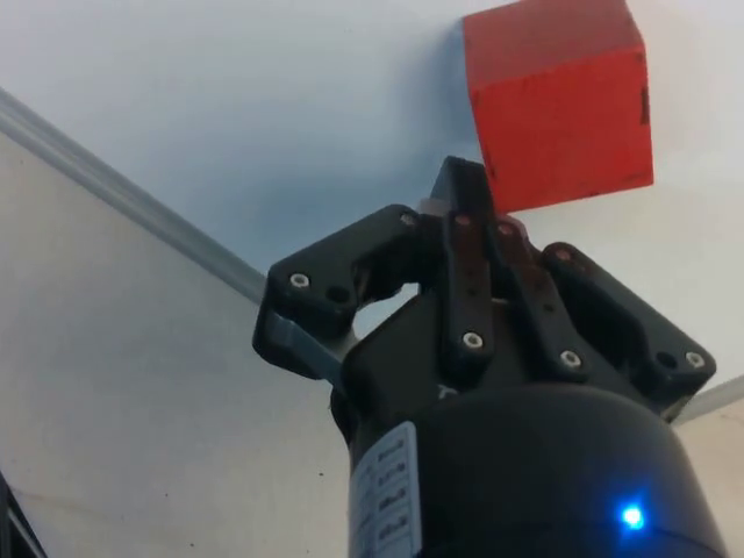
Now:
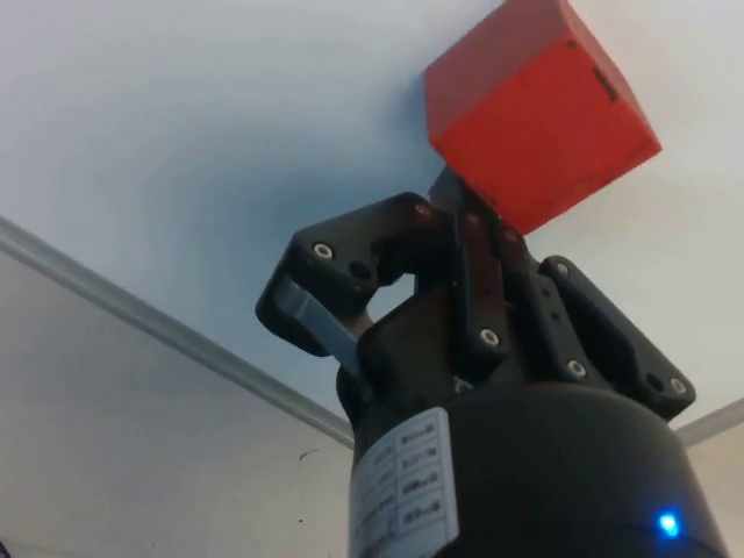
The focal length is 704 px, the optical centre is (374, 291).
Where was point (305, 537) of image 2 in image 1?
[324, 490]
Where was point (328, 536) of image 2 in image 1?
[349, 490]
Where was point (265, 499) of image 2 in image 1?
[288, 447]
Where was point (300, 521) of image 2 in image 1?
[321, 473]
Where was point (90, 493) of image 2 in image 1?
[106, 434]
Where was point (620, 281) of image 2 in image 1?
[691, 217]
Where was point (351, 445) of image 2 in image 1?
hidden
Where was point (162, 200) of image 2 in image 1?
[213, 105]
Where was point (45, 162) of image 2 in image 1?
[91, 54]
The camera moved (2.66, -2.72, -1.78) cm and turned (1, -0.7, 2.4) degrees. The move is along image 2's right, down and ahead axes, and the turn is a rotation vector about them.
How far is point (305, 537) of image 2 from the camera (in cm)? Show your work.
Match in image 1: (324, 490)
Lens distortion: small
With the camera's turn undone = (324, 490) rotated by (-1, 0.7, -2.4) degrees = (341, 505)
Parallax in x = 341 - 305 = 36 px
Pixels from centre = 341 - 374 = -33 px
Depth = (focal length · move right - pixels from centre · move ahead) / parallax = (704 · 2.66 - (-33) · (-1.78)) / 36 = (1872.64 - 58.74) / 36 = 1813.9 / 36 = 50.4 cm
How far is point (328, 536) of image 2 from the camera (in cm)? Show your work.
Match in image 1: (349, 490)
Lens distortion: small
With the camera's turn undone = (349, 490) rotated by (-1, 0.7, -2.4) degrees = (366, 504)
Parallax in x = 366 - 328 = 38 px
Pixels from centre = 366 - 374 = -8 px
Depth = (focal length · move right - pixels from centre · move ahead) / parallax = (704 · 2.66 - (-8) · (-1.78)) / 38 = (1872.64 - 14.24) / 38 = 1858.4 / 38 = 48.9 cm
